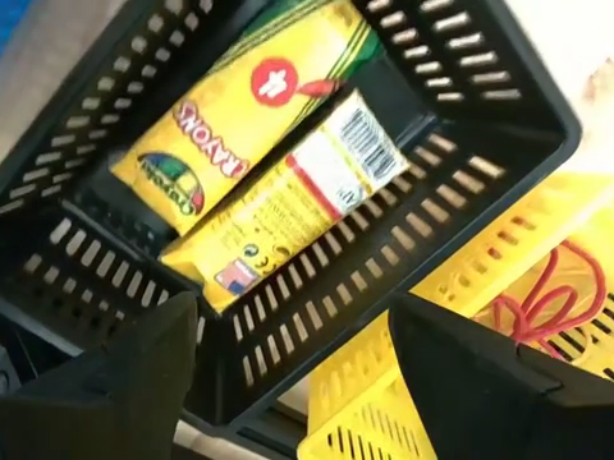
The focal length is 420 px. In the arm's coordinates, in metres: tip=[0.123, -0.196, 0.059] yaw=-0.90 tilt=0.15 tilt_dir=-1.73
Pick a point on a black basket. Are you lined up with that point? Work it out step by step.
Black basket: at (468, 106)
Spot straight below the gripper: (276, 238)
Gap right in the picture ≈ 0.064 m
Gap up in the picture ≈ 0.042 m
Picture right, in the arm's axes = (cos(yaw), sin(yaw)) = (cos(-0.90), sin(-0.90)) = (0.622, -0.783)
Picture up, in the arm's axes = (-sin(yaw), cos(yaw)) = (0.783, 0.622)
Move = gap right × picture right + gap up × picture up = 0.064 × (0.622, -0.783) + 0.042 × (0.783, 0.622) = (0.073, -0.024) m
Target = tip + move = (0.123, -0.196) + (0.073, -0.024) = (0.196, -0.220) m
Length of the move = √(0.073² + (-0.024)²) = 0.077 m
Lined up (within 0.02 m)? 0.077 ≥ 0.02, so no
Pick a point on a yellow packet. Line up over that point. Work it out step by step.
Yellow packet: at (344, 161)
Spot straight below the gripper: (276, 238)
Gap right in the picture ≈ 0.023 m
Gap up in the picture ≈ 0.027 m
Picture right, in the arm's axes = (cos(yaw), sin(yaw)) = (cos(-0.90), sin(-0.90)) = (0.622, -0.783)
Picture up, in the arm's axes = (-sin(yaw), cos(yaw)) = (0.783, 0.622)
Move = gap right × picture right + gap up × picture up = 0.023 × (0.622, -0.783) + 0.027 × (0.783, 0.622) = (0.035, -0.001) m
Target = tip + move = (0.123, -0.196) + (0.035, -0.001) = (0.158, -0.197) m
Length of the move = √(0.035² + (-0.001)²) = 0.035 m
Lined up before the move (within 0.02 m)? 0.035 ≥ 0.02, so no
